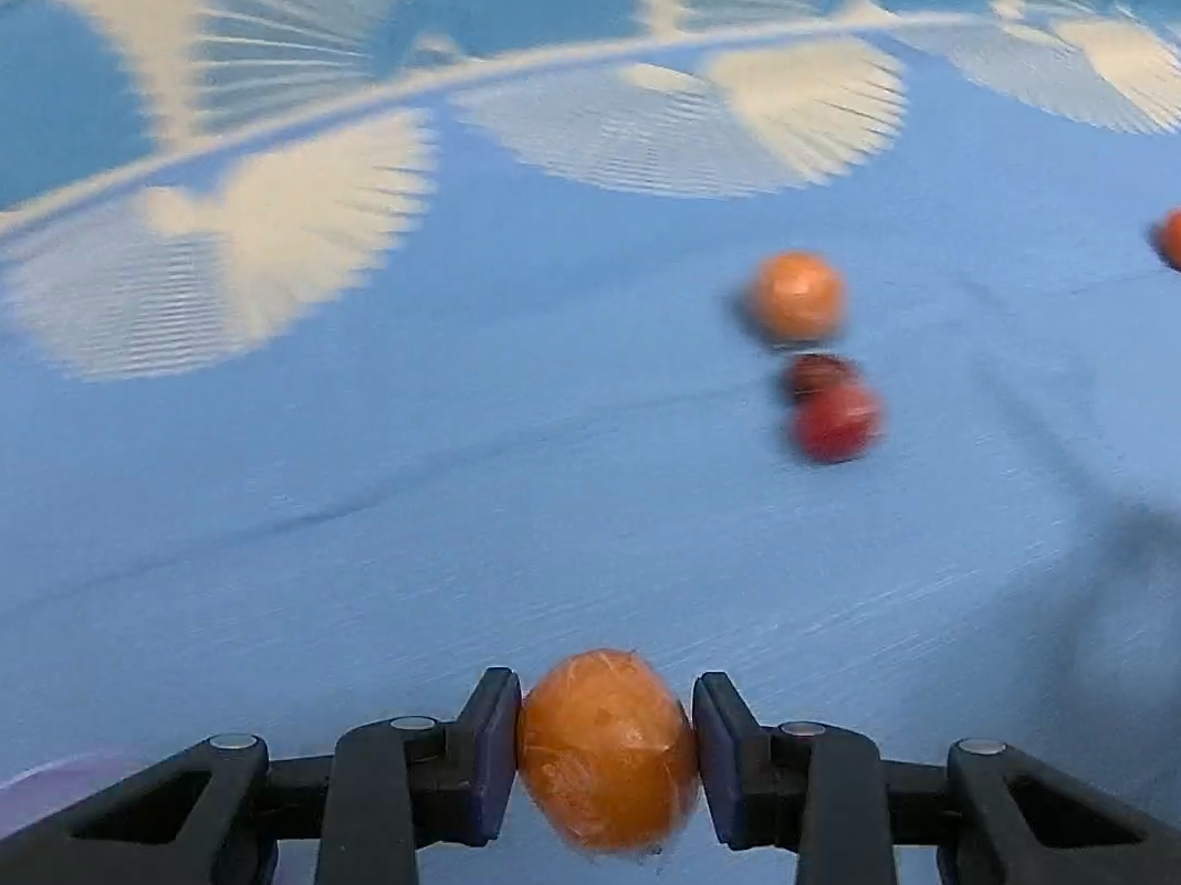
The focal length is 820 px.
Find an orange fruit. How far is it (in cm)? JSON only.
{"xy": [605, 747], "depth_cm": 12.7}
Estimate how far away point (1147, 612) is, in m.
0.265
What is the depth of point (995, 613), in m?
0.272
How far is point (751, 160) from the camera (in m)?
0.414
